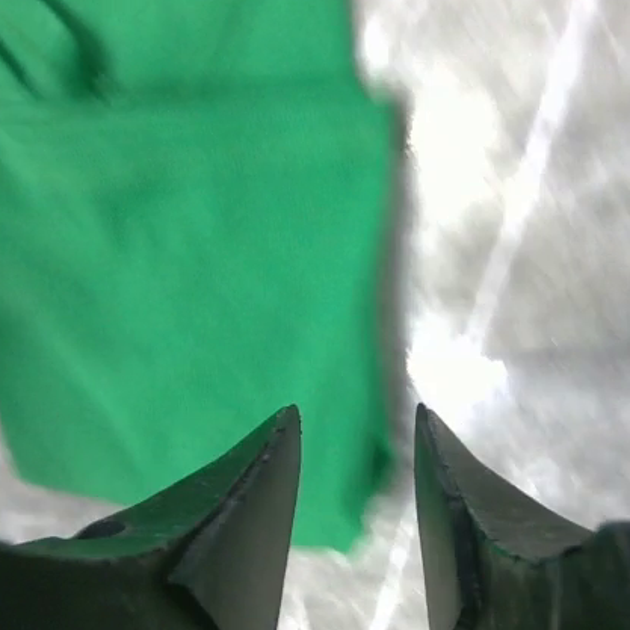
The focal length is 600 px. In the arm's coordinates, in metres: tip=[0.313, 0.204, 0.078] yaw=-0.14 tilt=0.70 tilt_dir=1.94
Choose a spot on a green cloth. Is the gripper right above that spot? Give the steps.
Green cloth: pixel (157, 169)
Going straight down, the gripper lands at: (433, 354)
Gap right in the image ≈ -0.102 m
Gap up in the image ≈ 0.062 m
Image right, in the arm's axes = (cos(yaw), sin(yaw)) = (cos(-0.14), sin(-0.14)) = (0.990, -0.140)
Image up, in the arm's axes = (-sin(yaw), cos(yaw)) = (0.140, 0.990)
Move = gap right × image right + gap up × image up = -0.102 × (0.990, -0.140) + 0.062 × (0.140, 0.990) = (-0.092, 0.076) m
Goal = tip + move = (0.313, 0.204) + (-0.092, 0.076) = (0.221, 0.280) m
Length of the move = √((-0.092)² + 0.076²) = 0.119 m
Lined up (within 0.02 m)? 0.119 ≥ 0.02, so no
